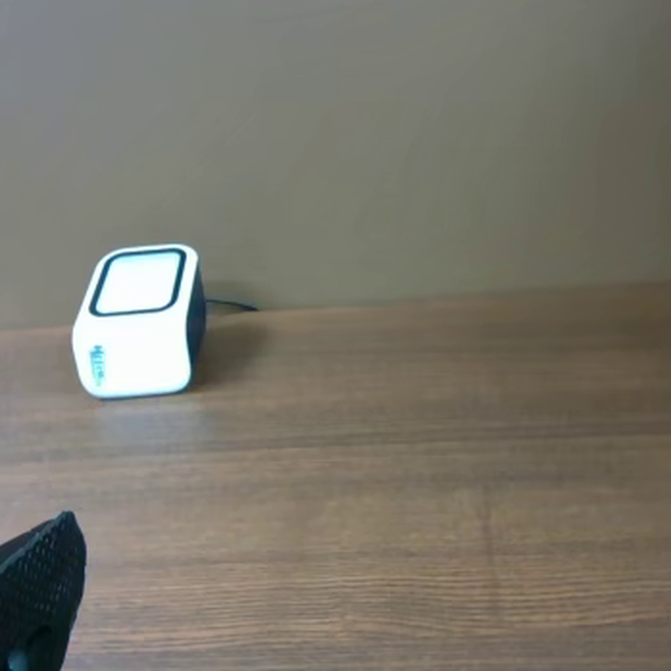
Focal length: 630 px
> Would you say the white barcode scanner at pixel (141, 325) is less than 200 millimetres from the gripper's fingertips? (Y/N)
N
